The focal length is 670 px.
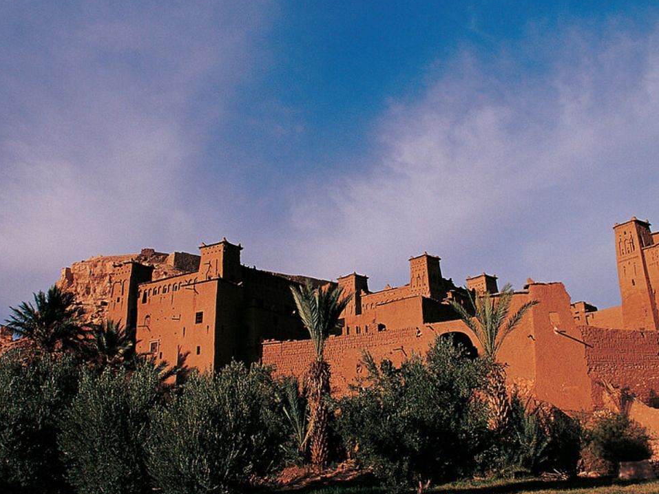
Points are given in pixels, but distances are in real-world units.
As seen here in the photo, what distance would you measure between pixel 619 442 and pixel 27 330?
89.6 feet

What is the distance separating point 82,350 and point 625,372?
26.0 metres

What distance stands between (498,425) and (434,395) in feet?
13.4

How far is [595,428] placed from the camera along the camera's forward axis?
24.3m

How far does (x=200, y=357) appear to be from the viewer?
36114 mm

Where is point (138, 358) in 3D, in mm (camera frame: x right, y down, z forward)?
(-10090, 5903, 35469)

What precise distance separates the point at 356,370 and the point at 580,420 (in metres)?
10.8

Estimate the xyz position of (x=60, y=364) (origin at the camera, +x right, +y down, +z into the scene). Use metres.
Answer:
(-9.61, 4.23, 23.98)

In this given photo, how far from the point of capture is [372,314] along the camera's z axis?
39.4 metres

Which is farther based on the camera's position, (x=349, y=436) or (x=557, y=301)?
(x=557, y=301)

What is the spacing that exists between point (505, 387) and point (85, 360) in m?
20.4

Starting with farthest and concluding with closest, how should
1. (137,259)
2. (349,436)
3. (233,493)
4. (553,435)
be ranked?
(137,259), (553,435), (349,436), (233,493)

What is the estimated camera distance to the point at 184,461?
1579cm

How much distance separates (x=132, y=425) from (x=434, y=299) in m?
24.5

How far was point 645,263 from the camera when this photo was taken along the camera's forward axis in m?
43.8

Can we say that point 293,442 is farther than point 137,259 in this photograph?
No

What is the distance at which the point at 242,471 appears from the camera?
1631 centimetres

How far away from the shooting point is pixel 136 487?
17.9 metres

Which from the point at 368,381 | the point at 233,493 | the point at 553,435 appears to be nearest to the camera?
the point at 233,493

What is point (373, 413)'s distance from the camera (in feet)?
66.1

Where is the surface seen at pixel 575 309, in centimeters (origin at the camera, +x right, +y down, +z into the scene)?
(1714, 441, 4605)

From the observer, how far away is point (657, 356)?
93.2 ft

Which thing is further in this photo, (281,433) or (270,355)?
(270,355)
